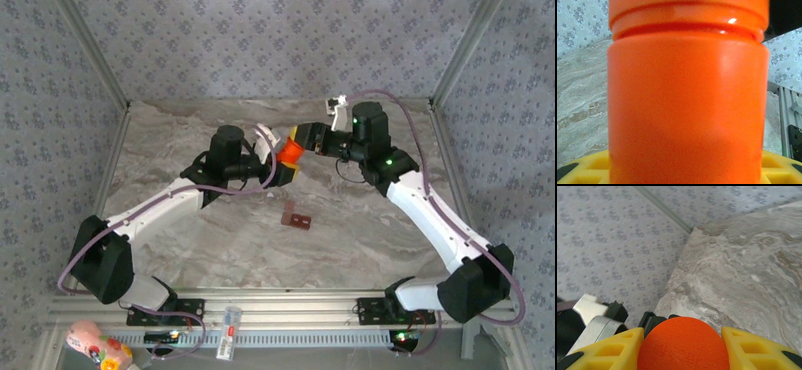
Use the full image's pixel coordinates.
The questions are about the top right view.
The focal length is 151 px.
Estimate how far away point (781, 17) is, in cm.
8.8
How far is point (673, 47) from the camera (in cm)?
4.3
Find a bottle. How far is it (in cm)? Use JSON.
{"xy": [687, 99], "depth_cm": 4.5}
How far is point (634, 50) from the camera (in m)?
0.047
